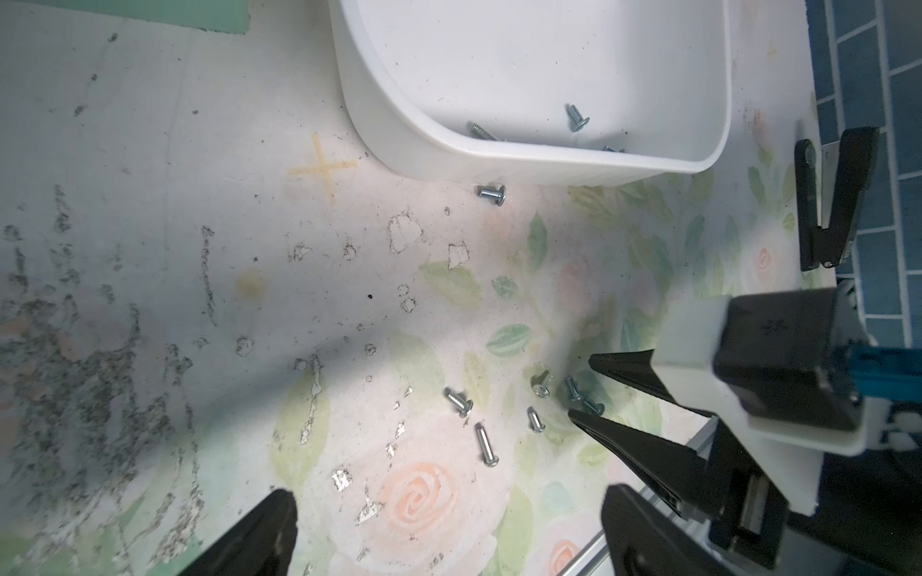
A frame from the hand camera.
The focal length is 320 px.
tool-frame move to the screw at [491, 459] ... right: 0.025 m, down: 0.087 m, forward: 0.081 m
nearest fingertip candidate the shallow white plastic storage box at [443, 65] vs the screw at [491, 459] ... the screw
